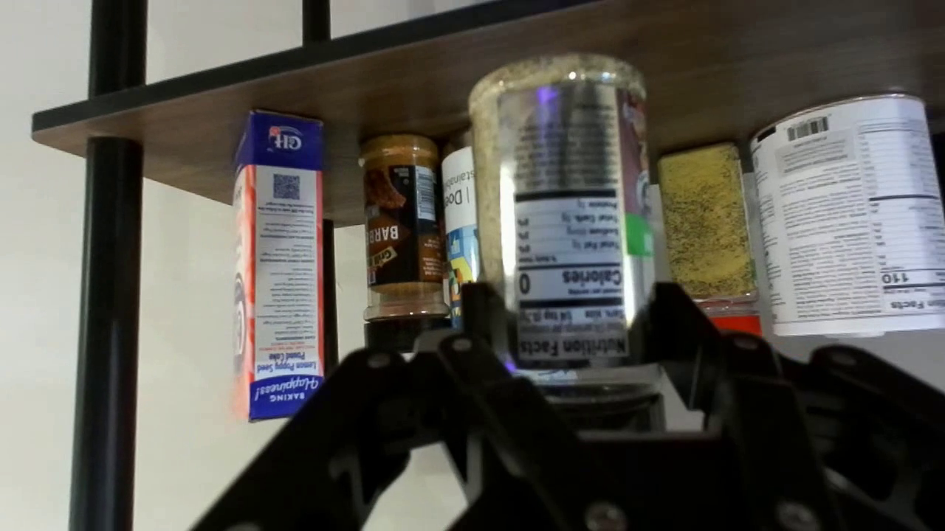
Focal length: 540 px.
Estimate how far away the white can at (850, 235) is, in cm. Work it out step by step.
Actual size ≈ 13.2 cm
Opposite edges: (843, 100), (856, 335)
Size in pixels = √((856 - 843)² + (335 - 100)²) = 235 px
Distance from the camera = focal length × actual size / size in pixels = 540 × 13.2 / 235 = 30.3 cm
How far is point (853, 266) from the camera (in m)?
0.292
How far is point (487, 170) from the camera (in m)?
0.159
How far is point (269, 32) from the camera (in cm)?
72.2
